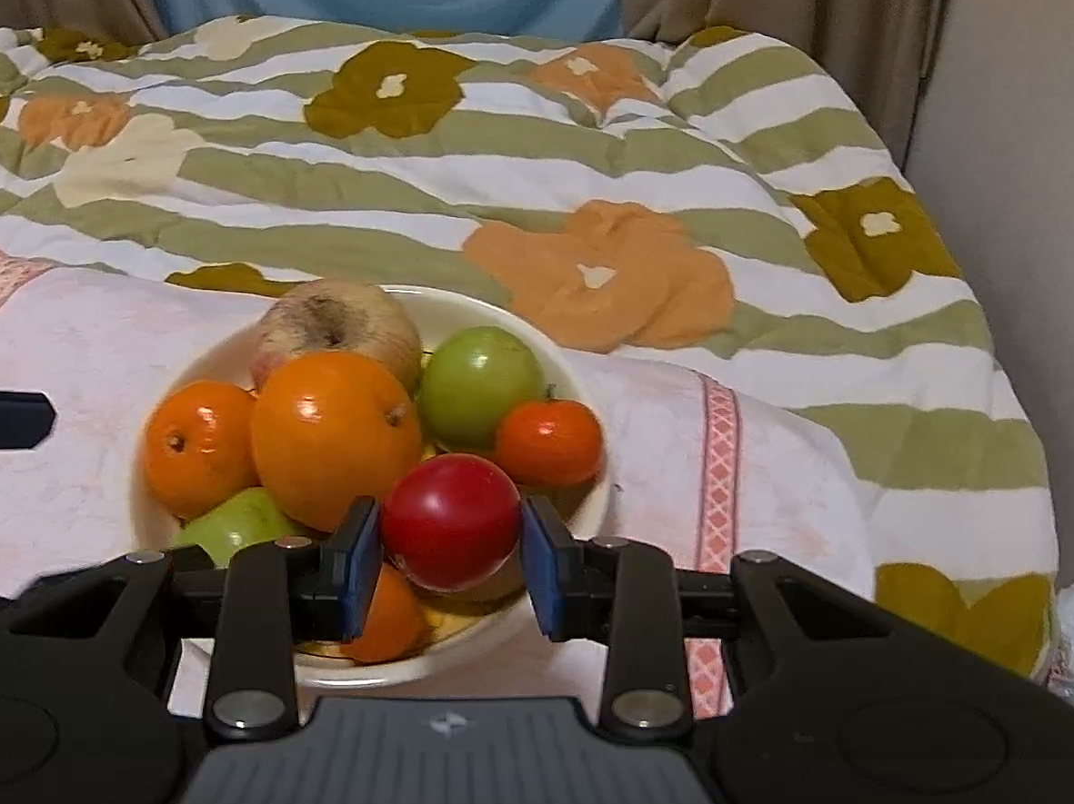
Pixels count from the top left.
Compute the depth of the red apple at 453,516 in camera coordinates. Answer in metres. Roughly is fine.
0.13m
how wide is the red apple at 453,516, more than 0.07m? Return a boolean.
False
